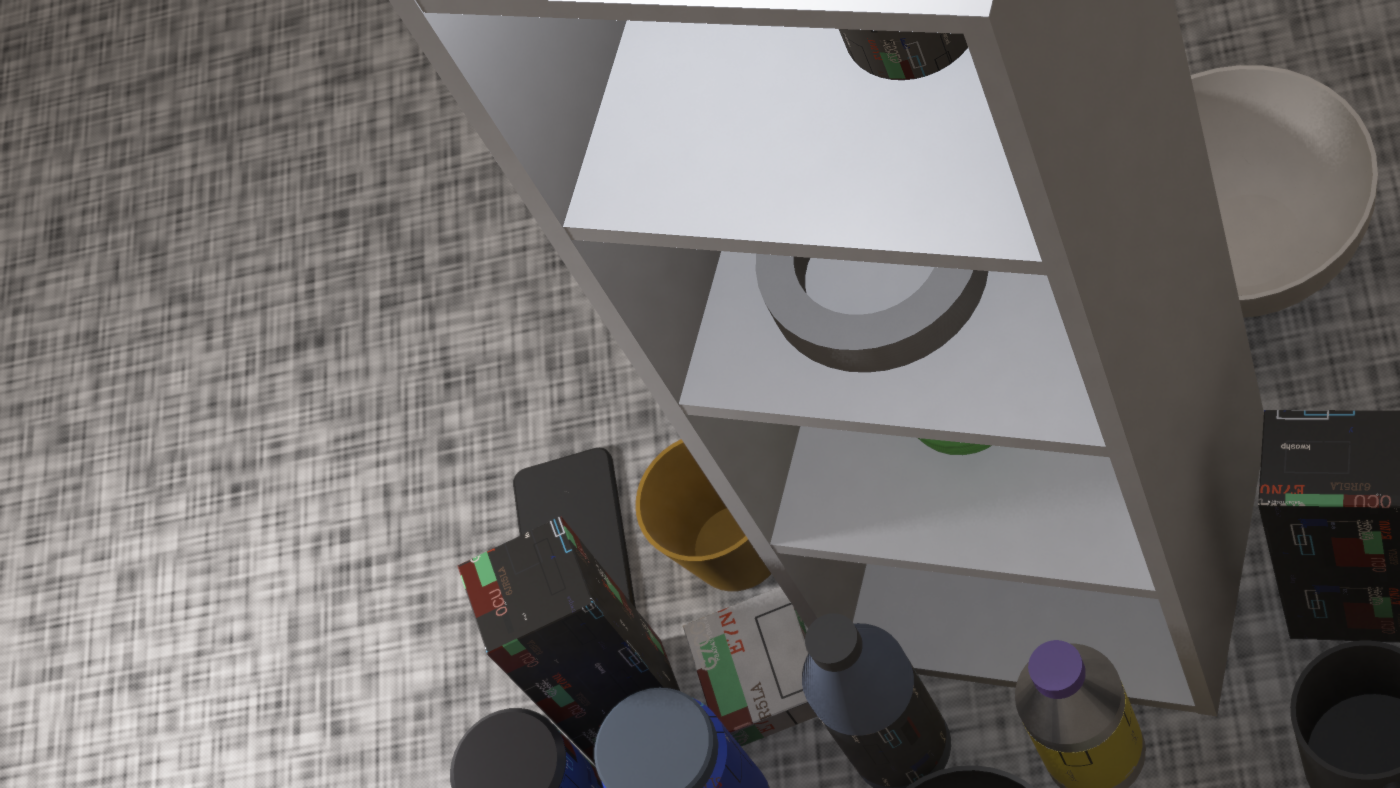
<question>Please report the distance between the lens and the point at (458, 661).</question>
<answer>Seen from the camera, the point at (458, 661) lies at a depth of 1.66 m.</answer>
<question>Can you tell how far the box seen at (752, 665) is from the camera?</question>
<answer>The distance between the camera and the box seen at (752, 665) comes out to 1.56 m.</answer>
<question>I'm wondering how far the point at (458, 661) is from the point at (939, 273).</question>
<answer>Measured in 3D, the distance from the point at (939, 273) to the point at (458, 661) is 0.56 m.</answer>
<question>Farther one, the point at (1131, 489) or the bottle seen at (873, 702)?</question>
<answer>Of the two, the point at (1131, 489) and the bottle seen at (873, 702), the farther is the bottle seen at (873, 702).</answer>
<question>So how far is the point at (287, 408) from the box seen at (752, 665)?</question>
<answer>The distance of the point at (287, 408) from the box seen at (752, 665) is about 0.43 m.</answer>
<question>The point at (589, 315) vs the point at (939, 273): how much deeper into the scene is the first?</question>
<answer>The difference in camera distance, the point at (589, 315) minus the point at (939, 273), is 0.53 m.</answer>
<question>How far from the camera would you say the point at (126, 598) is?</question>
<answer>Seen from the camera, the point at (126, 598) lies at a depth of 1.76 m.</answer>
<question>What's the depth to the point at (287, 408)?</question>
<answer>The distance between the lens and the point at (287, 408) is 1.80 m.</answer>
